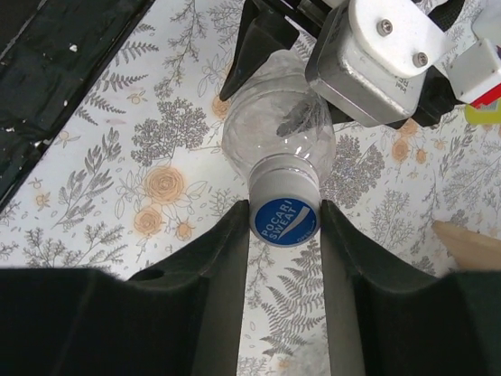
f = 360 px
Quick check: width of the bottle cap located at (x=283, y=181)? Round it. Around 3 cm
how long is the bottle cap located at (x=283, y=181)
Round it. Around 4 cm
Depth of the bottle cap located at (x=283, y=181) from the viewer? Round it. Around 14 cm
